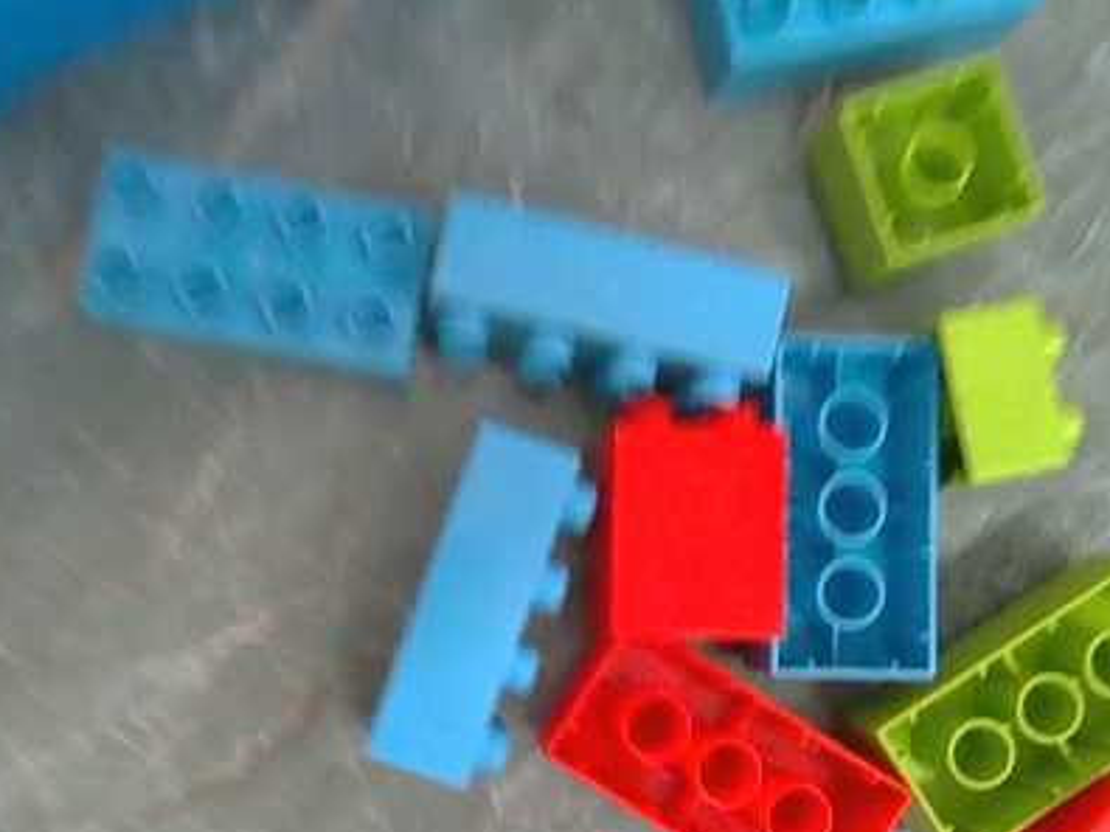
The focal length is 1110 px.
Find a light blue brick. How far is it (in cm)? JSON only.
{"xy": [465, 659], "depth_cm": 19.7}
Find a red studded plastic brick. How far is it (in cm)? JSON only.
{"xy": [658, 723], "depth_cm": 21.0}
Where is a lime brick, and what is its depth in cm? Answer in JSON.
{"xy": [925, 172], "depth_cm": 21.6}
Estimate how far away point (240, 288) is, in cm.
20.9
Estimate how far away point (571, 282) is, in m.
0.20
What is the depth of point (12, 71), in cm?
19.7
